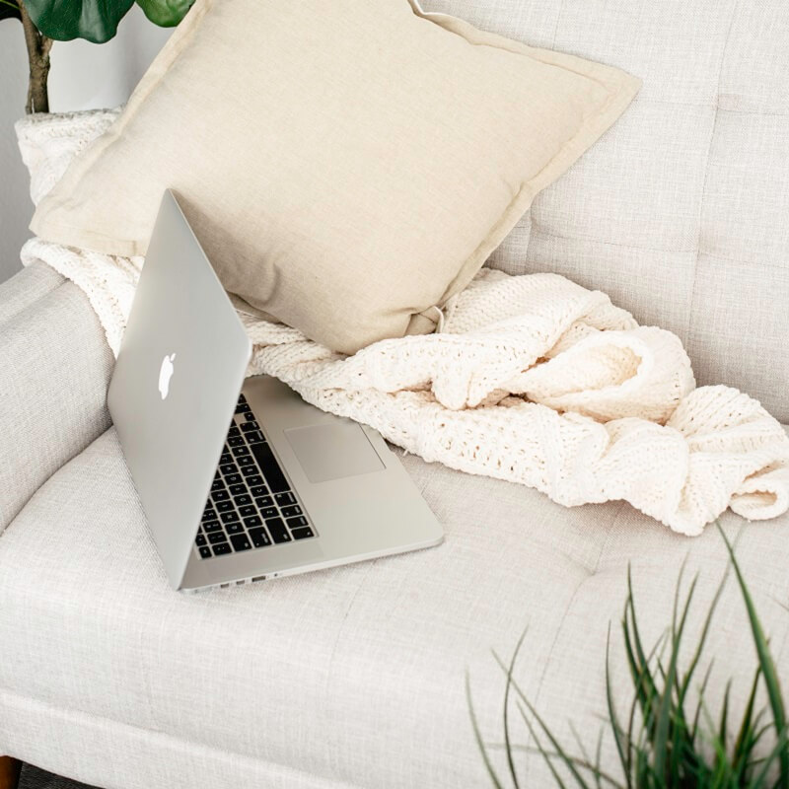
the open laptop at (250, 464) depth value - 1.47 m.
the laptop key at (270, 467) distance to camera - 1.46 m.
range to the laptop keyboard at (249, 495) - 1.43 m.
the laptop lid at (176, 383) distance from viewpoint - 1.38 m.
depth to the laptop trackpad at (333, 451) - 1.49 m.
